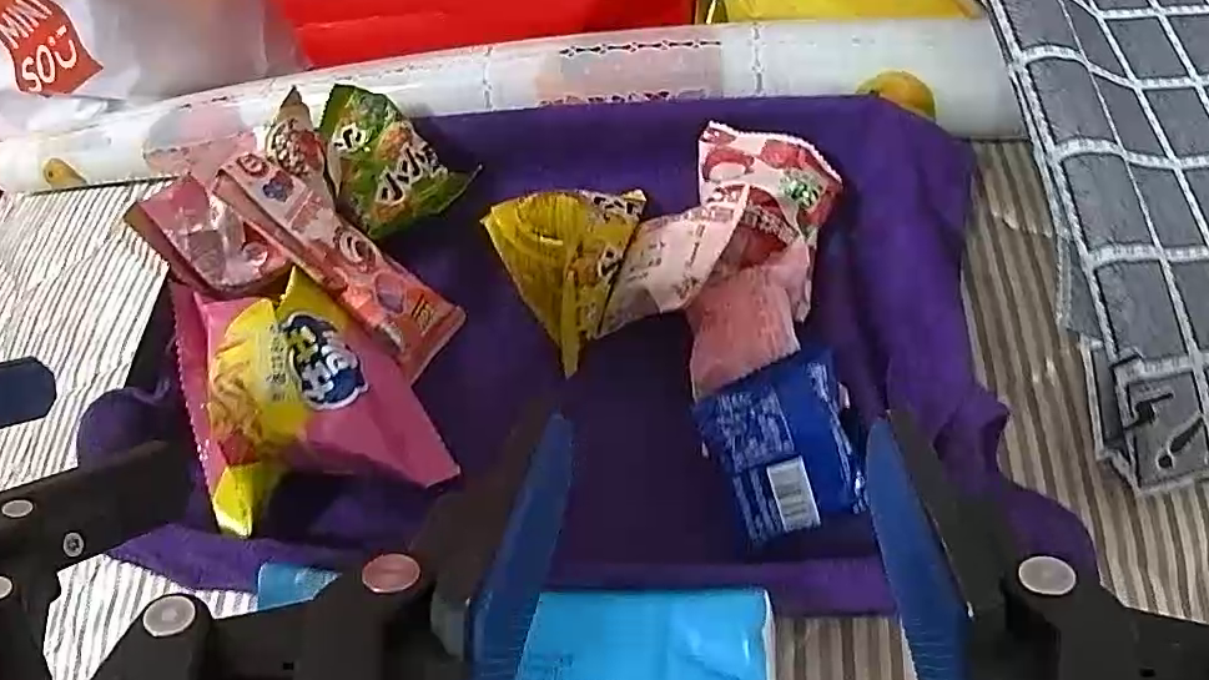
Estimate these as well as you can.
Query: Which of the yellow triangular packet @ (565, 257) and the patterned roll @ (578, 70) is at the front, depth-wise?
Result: The yellow triangular packet is nearer.
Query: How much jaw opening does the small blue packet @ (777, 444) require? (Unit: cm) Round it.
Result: 4 cm wide.
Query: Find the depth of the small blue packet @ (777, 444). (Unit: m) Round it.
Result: That's 0.24 m.
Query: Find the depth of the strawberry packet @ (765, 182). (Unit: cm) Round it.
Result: It's roughly 30 cm from the lens.
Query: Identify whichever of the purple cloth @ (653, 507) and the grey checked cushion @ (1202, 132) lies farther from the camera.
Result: The grey checked cushion is the more distant one.
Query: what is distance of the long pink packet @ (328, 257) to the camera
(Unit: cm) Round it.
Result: 26 cm or so.
